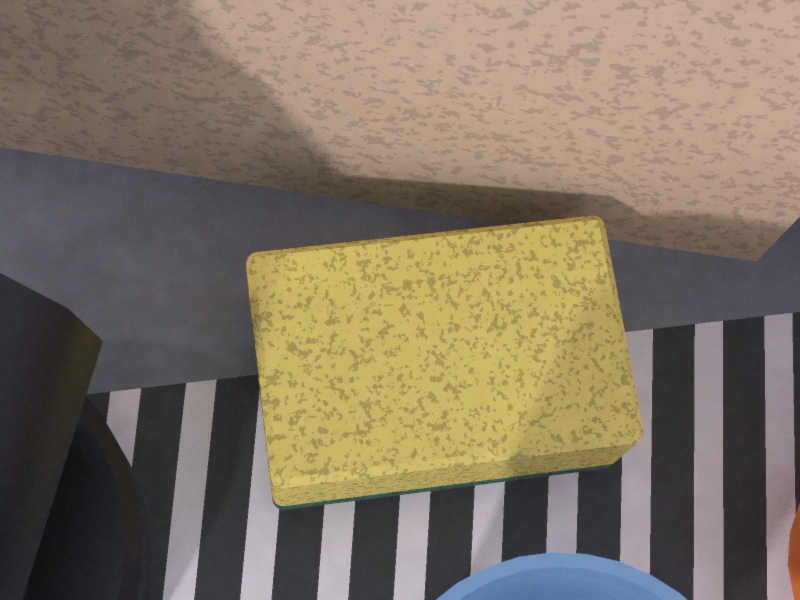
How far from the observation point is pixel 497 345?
38.1 cm

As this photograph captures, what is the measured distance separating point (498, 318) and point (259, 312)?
62 millimetres

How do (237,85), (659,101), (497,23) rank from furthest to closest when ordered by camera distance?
(237,85)
(659,101)
(497,23)

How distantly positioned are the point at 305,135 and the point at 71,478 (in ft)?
0.354

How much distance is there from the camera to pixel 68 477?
0.368 m

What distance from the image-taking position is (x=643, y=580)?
307 millimetres

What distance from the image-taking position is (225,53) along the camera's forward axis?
350mm

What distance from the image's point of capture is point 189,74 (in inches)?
14.34

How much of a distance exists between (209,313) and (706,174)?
0.144 m

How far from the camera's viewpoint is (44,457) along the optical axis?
29.8cm

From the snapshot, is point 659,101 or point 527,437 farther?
point 527,437

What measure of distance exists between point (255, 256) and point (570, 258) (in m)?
0.083

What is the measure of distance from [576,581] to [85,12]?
0.559 feet

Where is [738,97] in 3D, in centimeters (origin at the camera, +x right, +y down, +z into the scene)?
(7.8, -4.6, 33.6)

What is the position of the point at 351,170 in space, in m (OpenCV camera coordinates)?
(-0.014, -0.036, 0.410)

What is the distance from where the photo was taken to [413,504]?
0.408 m

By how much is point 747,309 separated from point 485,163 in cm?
9.7

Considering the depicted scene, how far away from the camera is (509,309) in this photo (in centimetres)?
38.4

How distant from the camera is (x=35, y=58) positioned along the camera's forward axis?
367 millimetres

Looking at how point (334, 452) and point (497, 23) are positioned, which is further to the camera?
point (334, 452)

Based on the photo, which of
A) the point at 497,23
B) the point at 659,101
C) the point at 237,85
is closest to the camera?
the point at 497,23

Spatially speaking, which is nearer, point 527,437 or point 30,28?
point 30,28

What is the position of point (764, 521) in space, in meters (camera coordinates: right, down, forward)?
(0.103, 0.063, 0.414)
